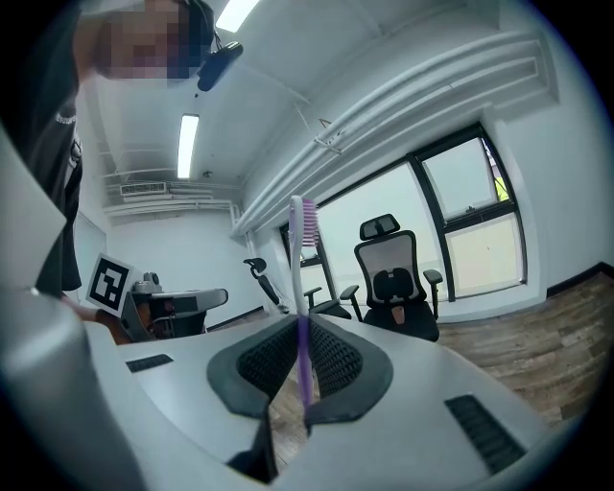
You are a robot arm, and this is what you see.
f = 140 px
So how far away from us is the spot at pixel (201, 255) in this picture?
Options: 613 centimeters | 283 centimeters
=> 283 centimeters
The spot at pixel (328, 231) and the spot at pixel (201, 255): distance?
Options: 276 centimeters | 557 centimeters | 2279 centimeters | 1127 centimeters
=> 276 centimeters
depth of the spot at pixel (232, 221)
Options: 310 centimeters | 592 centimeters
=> 310 centimeters
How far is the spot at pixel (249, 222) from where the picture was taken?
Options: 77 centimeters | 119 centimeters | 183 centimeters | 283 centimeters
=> 283 centimeters
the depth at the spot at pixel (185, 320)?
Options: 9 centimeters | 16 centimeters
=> 16 centimeters
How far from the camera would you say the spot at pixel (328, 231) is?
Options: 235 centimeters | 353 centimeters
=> 235 centimeters
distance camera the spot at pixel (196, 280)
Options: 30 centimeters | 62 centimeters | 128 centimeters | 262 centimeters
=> 262 centimeters
